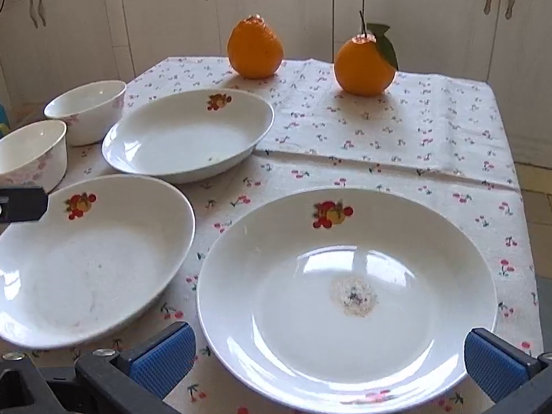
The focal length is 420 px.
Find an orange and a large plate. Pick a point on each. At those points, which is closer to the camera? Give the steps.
Orange: at (253, 48), depth: about 54.0 cm
Large plate: at (340, 301), depth: about 27.0 cm
Depths: 27.0 < 54.0
Closer to the camera: large plate
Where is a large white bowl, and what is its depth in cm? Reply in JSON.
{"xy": [197, 134], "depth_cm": 44.9}
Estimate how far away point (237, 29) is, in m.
0.535
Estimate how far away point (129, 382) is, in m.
0.074
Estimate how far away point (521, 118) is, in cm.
116.6
